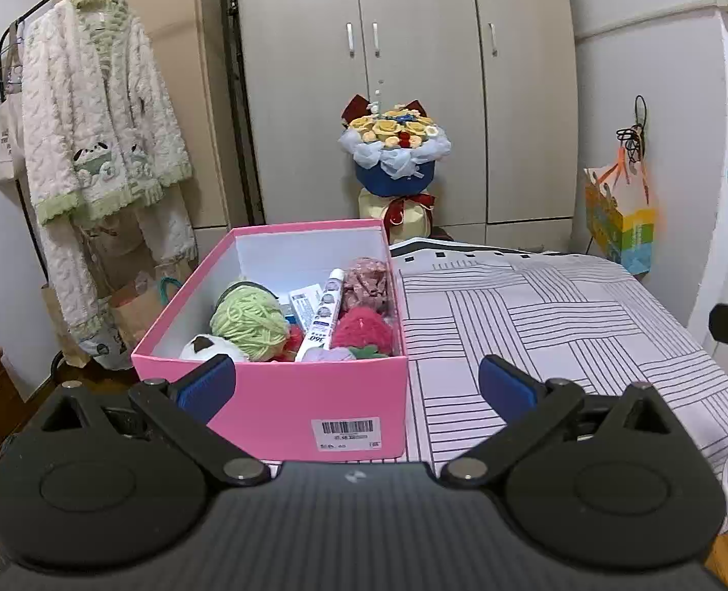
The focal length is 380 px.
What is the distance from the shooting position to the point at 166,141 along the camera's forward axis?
3.172 ft

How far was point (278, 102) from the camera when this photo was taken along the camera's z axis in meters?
0.973

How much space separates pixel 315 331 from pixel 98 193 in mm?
782

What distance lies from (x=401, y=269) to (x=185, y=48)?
1.036 metres

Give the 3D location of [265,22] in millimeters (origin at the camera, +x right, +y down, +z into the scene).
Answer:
(-277, -772, 852)

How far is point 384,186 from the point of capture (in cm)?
86.9

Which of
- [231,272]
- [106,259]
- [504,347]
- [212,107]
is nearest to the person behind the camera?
[504,347]

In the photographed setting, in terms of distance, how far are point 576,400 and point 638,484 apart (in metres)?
0.035

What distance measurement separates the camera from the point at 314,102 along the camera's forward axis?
0.979 metres

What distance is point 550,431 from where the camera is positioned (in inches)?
2.83

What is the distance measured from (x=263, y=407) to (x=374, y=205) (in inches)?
30.06

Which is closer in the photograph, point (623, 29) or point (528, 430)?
point (528, 430)

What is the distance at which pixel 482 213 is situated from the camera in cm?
115.8

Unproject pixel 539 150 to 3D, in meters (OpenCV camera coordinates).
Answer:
(0.563, -0.450, 1.059)

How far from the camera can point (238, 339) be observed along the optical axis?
0.355 meters

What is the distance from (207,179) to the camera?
1.170 meters

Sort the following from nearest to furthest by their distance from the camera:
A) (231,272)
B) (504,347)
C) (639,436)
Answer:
1. (639,436)
2. (504,347)
3. (231,272)

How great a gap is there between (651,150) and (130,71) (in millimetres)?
1439

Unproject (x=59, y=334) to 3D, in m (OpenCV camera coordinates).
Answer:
(-1.187, 0.179, 1.136)

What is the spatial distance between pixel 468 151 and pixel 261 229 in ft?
2.652

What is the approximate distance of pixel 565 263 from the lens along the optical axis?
0.587m

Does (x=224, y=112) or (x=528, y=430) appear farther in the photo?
(x=224, y=112)
